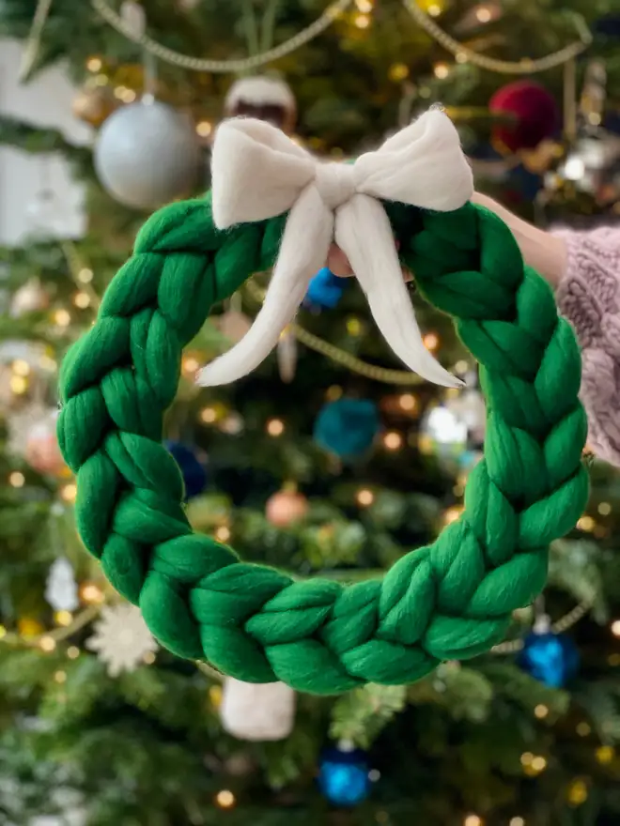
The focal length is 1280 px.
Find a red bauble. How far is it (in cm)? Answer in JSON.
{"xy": [525, 115], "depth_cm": 134.1}
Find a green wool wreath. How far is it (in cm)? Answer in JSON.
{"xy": [272, 601], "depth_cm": 73.6}
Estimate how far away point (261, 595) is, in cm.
73.5
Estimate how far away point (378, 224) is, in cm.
75.2
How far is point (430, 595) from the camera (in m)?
0.731
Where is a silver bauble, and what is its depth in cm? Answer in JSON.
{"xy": [147, 155], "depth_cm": 123.1}
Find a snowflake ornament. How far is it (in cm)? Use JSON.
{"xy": [121, 638], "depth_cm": 123.8}
